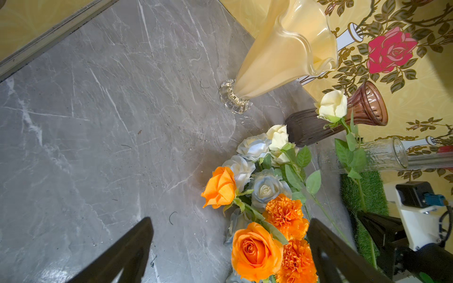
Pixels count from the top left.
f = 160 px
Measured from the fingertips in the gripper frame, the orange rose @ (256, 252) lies 4 cm right, 15 cm down and 7 cm forward.
